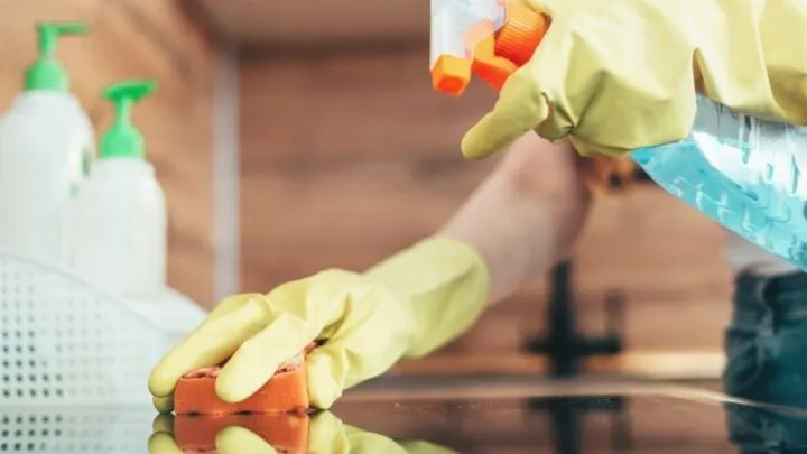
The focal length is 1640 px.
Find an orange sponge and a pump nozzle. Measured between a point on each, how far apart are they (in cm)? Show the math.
Orange sponge: at (259, 401), depth ≈ 100.9 cm
Pump nozzle: at (122, 120), depth ≈ 132.0 cm
Offset in the image plane ≈ 23.8 cm
Depth offset = 132.0 - 100.9 = 31.1 cm
Straight-line distance = √(offset in the image plane² + depth offset²) = √(23.8² + 31.1²) = 39.2 cm
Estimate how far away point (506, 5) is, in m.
0.93
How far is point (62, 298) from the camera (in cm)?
111.4
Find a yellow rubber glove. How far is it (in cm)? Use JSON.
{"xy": [334, 318], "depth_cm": 109.2}
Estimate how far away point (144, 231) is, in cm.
128.9
